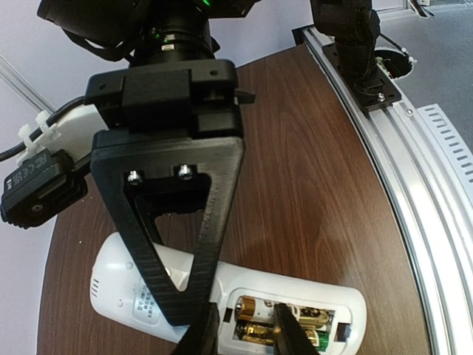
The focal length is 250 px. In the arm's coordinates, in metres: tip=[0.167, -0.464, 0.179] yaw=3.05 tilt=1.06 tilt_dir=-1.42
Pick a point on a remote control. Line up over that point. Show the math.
Remote control: pixel (222, 274)
Going straight down, the gripper lands at: (248, 314)
Error right in the image ≈ -0.010 m
Error up in the image ≈ 0.017 m
Image right, in the arm's axes = (cos(yaw), sin(yaw)) = (cos(3.05), sin(3.05)) = (-0.996, 0.091)
Image up, in the arm's axes = (-sin(yaw), cos(yaw)) = (-0.091, -0.996)
Move = error right * image right + error up * image up = -0.010 * (-0.996, 0.091) + 0.017 * (-0.091, -0.996) = (0.008, -0.018) m
Target = tip + move = (0.167, -0.464) + (0.008, -0.018) = (0.175, -0.482) m
Length of the move = sqrt(0.008^2 + (-0.018)^2) = 0.01970 m
Lined up already (within 0.02 m)? 0.01970 < 0.02, so yes
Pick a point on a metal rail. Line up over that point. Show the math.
Metal rail: pixel (414, 170)
Going straight down, the gripper lands at: (248, 314)
Error right in the image ≈ 0.149 m
Error up in the image ≈ 0.146 m
Image right, in the arm's axes = (cos(yaw), sin(yaw)) = (cos(3.05), sin(3.05)) = (-0.996, 0.091)
Image up, in the arm's axes = (-sin(yaw), cos(yaw)) = (-0.091, -0.996)
Move = error right * image right + error up * image up = 0.149 * (-0.996, 0.091) + 0.146 * (-0.091, -0.996) = (-0.162, -0.132) m
Target = tip + move = (0.167, -0.464) + (-0.162, -0.132) = (0.005, -0.596) m
Length of the move = sqrt((-0.162)^2 + (-0.132)^2) = 0.209 m
Lined up already (within 0.02 m)? 0.209 >= 0.02, so no
